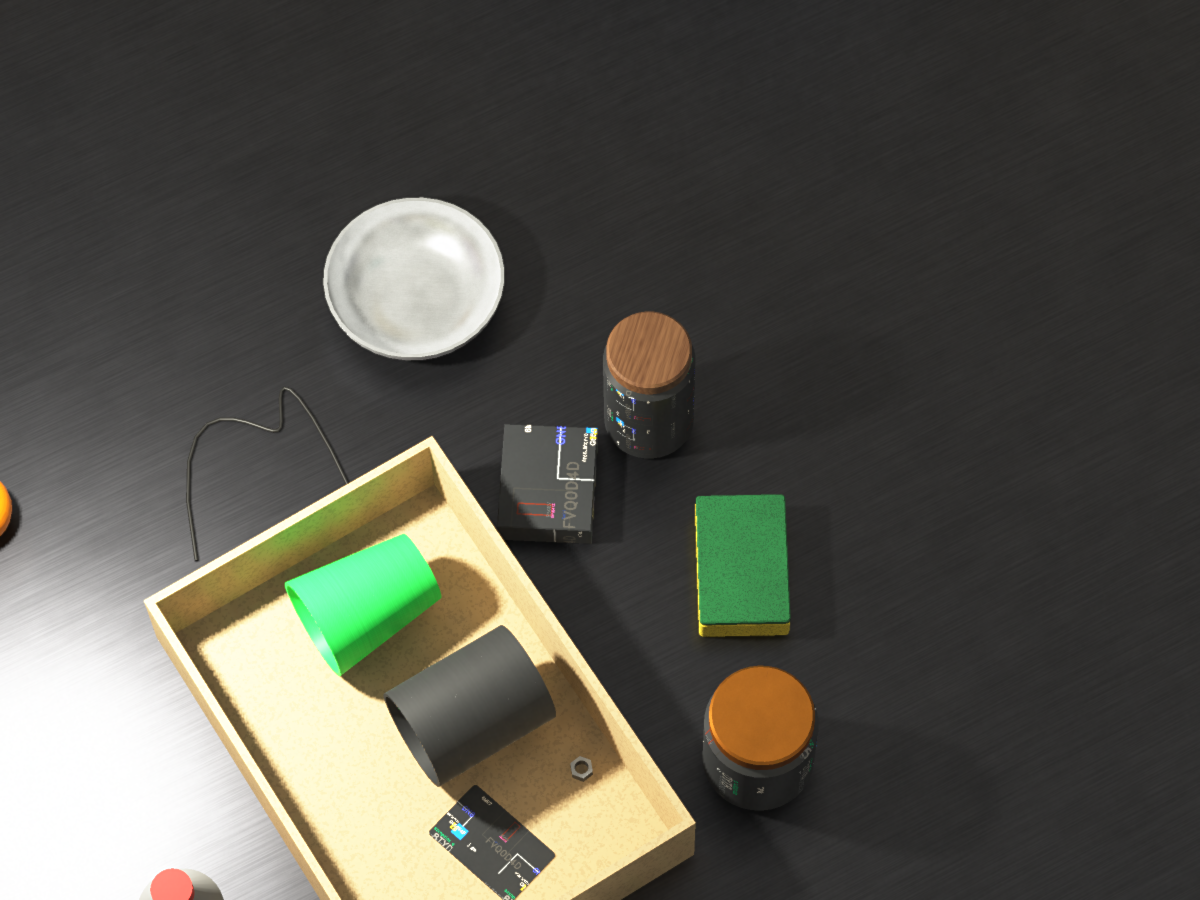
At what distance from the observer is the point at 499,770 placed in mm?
2607

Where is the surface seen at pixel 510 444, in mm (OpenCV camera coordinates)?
(-72, -4, 2699)

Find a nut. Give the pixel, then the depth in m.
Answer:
(579, 762), 2.604 m

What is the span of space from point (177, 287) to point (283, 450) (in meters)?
0.177

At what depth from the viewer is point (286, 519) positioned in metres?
2.620

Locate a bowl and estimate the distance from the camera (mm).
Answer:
(414, 278), 2790 mm

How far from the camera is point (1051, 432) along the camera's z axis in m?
2.728

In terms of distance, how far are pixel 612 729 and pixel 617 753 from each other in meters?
0.039

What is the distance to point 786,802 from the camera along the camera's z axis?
2.587m

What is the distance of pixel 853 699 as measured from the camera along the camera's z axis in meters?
2.631

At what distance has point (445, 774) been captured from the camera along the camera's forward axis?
2.542 metres

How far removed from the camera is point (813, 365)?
9.041ft

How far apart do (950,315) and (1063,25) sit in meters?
0.301

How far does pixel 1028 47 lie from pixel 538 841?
82.5 cm

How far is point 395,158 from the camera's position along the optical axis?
9.328ft

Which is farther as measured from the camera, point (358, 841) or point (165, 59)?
point (165, 59)

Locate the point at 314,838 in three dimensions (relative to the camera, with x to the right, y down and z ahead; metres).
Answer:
(-0.220, 0.299, 2.585)

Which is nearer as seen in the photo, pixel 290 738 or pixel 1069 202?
pixel 290 738
